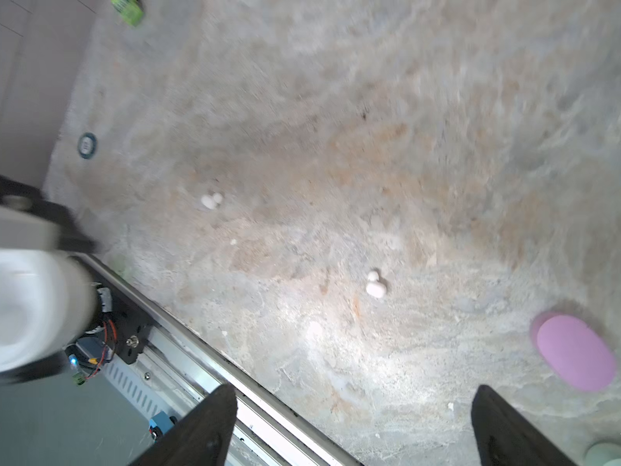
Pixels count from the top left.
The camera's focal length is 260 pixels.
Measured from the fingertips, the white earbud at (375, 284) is 0.179m away.
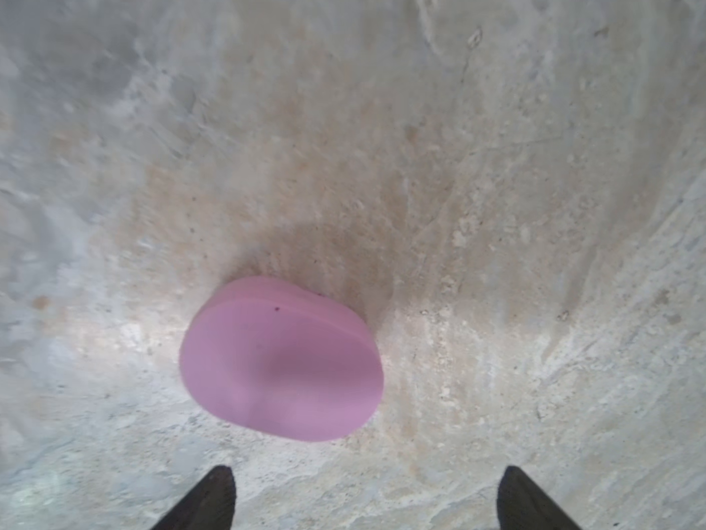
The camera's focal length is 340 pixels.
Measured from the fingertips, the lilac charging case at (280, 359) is 0.039m away.
